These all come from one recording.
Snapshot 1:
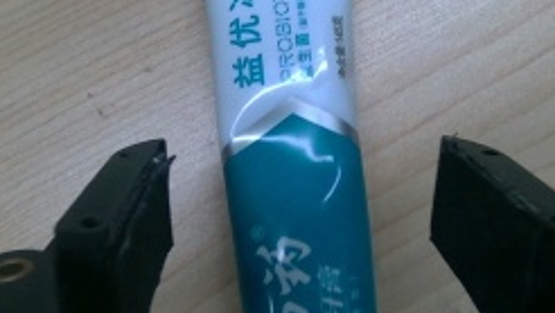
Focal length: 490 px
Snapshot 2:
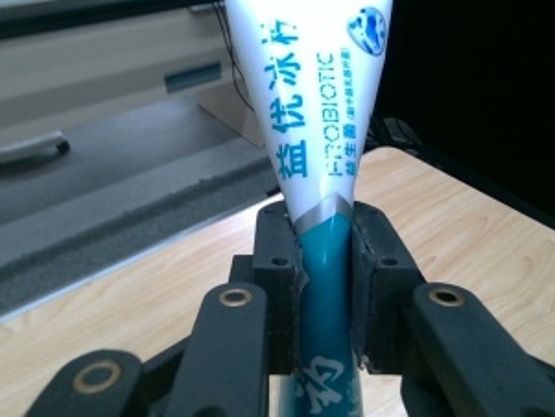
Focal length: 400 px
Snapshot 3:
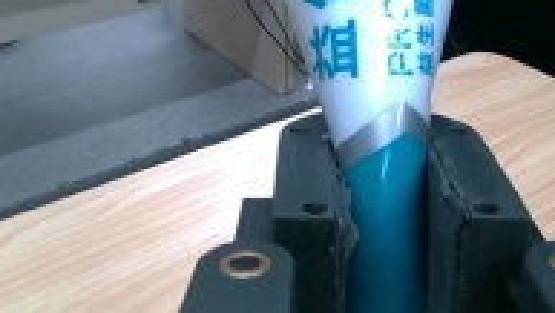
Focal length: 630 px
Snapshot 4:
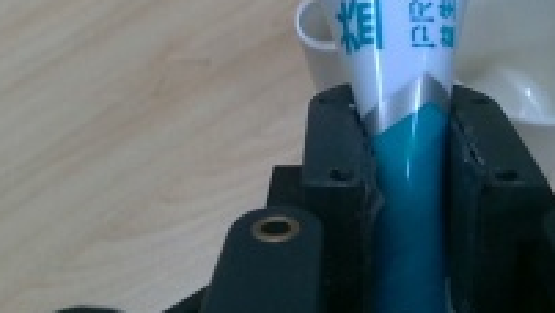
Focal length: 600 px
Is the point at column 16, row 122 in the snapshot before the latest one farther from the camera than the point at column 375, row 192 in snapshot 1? Yes.
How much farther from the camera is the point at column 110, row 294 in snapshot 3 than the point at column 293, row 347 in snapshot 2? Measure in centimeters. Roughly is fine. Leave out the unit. 23
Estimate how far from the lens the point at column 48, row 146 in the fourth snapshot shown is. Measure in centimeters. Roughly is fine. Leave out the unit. 31
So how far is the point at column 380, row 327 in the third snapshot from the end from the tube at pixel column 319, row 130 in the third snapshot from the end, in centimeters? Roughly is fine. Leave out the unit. 4
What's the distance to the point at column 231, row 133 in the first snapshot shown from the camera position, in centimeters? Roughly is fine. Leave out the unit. 12
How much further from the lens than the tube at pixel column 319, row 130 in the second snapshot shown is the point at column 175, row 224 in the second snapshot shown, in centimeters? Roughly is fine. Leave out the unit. 127
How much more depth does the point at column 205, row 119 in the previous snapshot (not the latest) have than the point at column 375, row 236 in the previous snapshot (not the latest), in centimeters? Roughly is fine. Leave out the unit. 154
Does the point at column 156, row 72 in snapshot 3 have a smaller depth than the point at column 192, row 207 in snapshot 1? No.
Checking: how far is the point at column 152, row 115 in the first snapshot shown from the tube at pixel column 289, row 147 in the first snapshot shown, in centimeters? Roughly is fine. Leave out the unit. 5
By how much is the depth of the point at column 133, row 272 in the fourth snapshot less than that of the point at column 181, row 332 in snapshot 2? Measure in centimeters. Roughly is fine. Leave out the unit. 6
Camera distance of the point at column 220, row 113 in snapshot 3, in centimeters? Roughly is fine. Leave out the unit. 164
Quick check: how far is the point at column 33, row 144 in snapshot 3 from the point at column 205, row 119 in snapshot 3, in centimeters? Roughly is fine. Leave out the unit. 42
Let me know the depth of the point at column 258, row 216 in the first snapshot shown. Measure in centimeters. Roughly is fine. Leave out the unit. 12
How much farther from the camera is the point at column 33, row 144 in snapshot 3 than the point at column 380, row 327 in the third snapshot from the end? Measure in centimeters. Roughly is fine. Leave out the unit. 146
